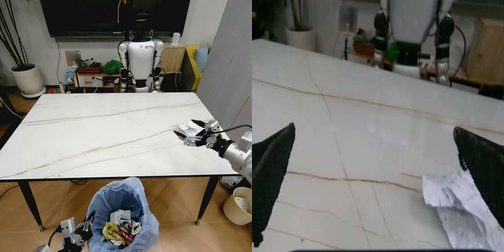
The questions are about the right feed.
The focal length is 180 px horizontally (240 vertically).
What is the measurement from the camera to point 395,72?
2.745 ft

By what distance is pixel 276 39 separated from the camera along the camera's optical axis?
2705 mm

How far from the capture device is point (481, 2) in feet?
5.877

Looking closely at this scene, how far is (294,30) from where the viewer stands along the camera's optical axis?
7.865 feet

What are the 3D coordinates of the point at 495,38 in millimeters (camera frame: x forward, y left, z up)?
(1721, -1013, 576)

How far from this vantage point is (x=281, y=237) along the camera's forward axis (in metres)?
0.255

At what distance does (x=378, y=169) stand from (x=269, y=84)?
0.459m

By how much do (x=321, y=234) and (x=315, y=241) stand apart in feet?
0.041

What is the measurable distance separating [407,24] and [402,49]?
8.2 centimetres

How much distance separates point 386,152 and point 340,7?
5.627 feet

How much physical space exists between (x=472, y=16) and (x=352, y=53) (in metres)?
1.268

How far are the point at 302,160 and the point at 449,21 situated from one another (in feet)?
2.272

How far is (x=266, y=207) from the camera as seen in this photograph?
0.077 meters

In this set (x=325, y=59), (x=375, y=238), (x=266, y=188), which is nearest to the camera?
(x=266, y=188)

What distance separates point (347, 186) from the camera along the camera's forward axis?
13.31 inches

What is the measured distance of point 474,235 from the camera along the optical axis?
287 mm

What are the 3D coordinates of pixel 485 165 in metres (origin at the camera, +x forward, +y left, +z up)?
(0.098, -0.053, -0.015)

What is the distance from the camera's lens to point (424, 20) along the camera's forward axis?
744mm

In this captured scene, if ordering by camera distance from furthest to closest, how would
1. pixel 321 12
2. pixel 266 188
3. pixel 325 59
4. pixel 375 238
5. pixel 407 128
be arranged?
pixel 321 12, pixel 325 59, pixel 407 128, pixel 375 238, pixel 266 188

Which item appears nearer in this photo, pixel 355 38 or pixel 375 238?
pixel 375 238

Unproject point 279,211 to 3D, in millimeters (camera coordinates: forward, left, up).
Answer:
(281, 162, -106)

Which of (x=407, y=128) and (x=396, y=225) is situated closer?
(x=396, y=225)
